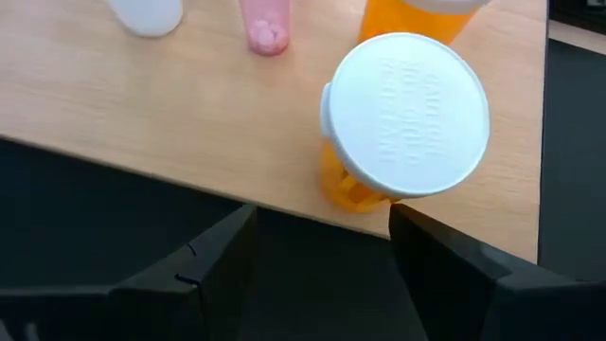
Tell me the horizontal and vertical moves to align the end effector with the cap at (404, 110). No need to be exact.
right 2 centimetres and up 4 centimetres

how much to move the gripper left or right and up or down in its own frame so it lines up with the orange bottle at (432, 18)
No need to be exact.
right 3 centimetres and up 7 centimetres

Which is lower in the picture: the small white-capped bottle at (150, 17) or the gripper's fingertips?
the gripper's fingertips

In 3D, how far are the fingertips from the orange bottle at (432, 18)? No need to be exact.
~8 centimetres

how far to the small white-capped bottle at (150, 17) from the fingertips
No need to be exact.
~13 centimetres

